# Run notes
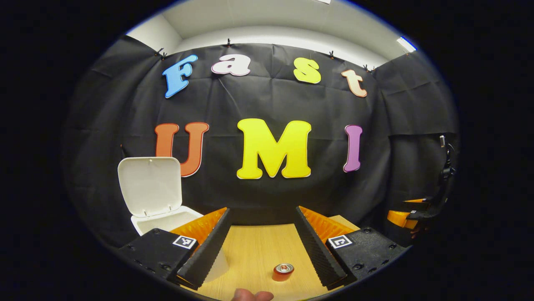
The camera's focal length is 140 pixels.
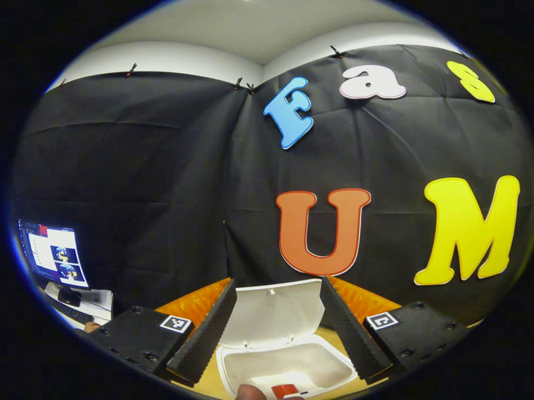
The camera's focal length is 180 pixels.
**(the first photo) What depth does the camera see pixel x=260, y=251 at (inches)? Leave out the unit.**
16.7

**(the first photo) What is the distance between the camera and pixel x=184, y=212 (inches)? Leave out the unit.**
12.0

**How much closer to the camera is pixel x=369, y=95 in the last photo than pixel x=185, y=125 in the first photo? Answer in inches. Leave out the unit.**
6.2

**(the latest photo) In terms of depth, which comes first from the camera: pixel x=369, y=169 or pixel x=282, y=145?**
pixel x=369, y=169

